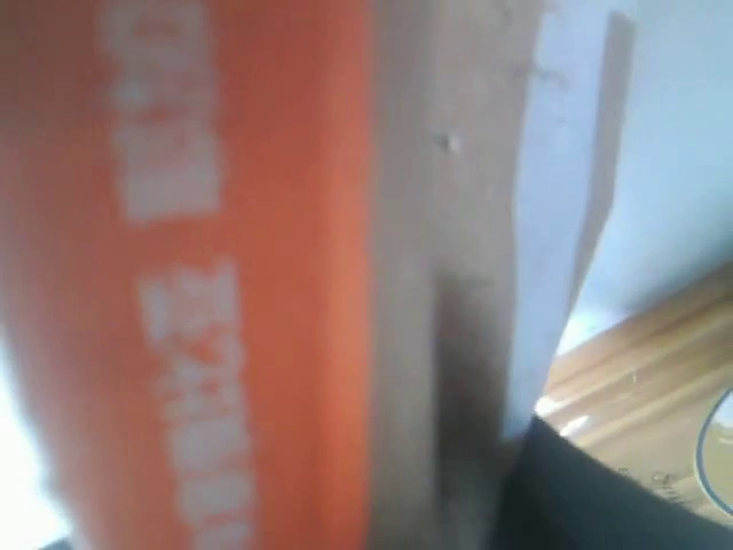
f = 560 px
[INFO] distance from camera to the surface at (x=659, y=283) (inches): 6.1
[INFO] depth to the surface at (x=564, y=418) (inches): 6.2
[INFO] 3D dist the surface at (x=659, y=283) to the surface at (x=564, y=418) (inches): 1.8
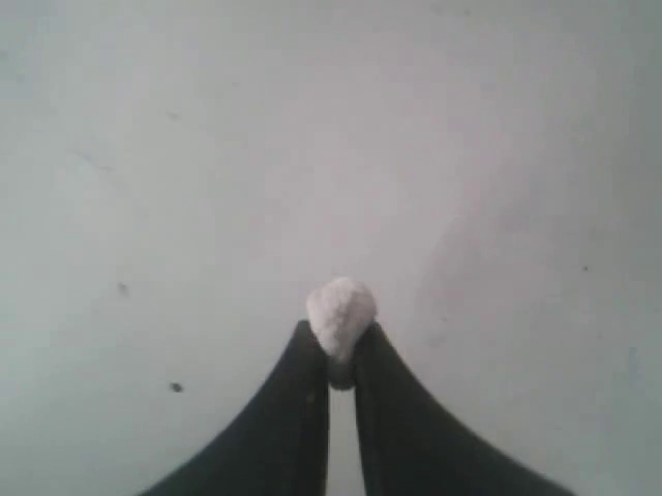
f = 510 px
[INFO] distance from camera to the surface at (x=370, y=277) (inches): 6.3
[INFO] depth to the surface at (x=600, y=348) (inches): 6.1
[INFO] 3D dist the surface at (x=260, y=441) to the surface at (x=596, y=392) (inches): 5.0
